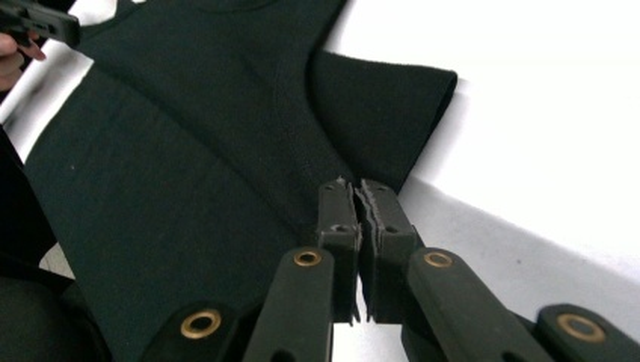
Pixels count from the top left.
I need to know: is the cloth at column 187, row 151 over 30 cm from the camera? Answer yes or no. -> No
In three-dimensional space, how far apart are the cloth at column 187, row 151 and the spot at pixel column 36, row 50? Tell me briefly. -> Approximately 32.2 cm.
So how far away from us is the spot at pixel column 524, row 122 in this picture? Tell me briefly. -> 11.5 cm from the camera.
camera to the spot at pixel column 159, row 315 distance pls
Answer in a sentence. -> I'd estimate 16.5 cm.
